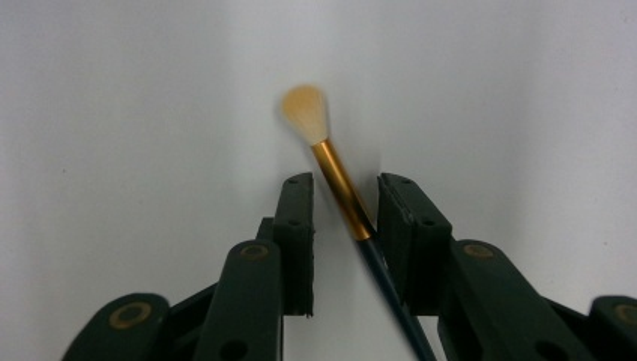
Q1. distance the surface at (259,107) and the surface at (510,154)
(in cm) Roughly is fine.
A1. It comes to 8 centimetres.

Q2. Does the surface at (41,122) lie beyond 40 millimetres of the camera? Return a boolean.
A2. true

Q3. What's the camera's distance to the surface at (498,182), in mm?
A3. Looks like 112 millimetres.

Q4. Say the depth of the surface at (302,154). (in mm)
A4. The depth is 104 millimetres.

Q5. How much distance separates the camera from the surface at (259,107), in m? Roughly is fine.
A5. It's about 0.10 metres away.

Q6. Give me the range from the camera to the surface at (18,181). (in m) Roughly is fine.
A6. It's 0.10 metres away.

